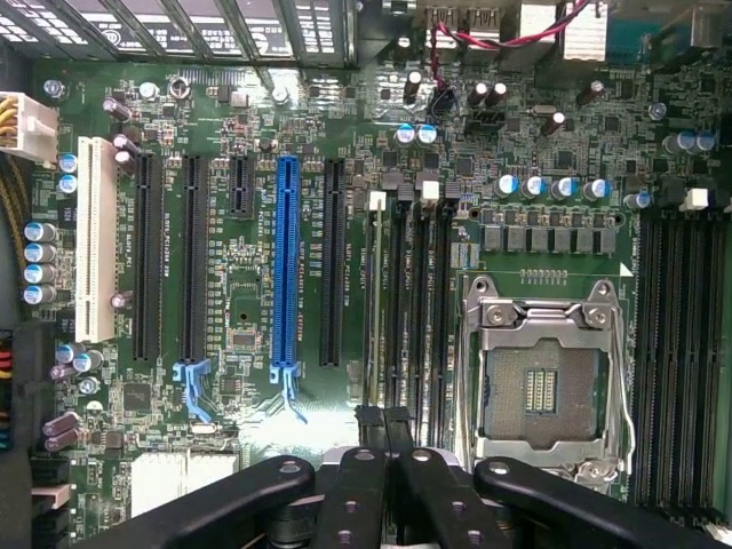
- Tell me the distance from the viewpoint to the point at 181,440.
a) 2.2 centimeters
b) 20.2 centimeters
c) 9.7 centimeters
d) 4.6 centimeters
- b
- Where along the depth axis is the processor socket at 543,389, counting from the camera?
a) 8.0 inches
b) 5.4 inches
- a
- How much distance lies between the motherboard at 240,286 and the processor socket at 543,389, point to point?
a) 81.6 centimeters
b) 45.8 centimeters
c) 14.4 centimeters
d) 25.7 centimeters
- c
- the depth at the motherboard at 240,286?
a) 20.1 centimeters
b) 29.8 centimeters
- a
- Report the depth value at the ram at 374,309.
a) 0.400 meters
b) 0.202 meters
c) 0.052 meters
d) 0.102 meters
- b
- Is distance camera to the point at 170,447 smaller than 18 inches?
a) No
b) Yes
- b
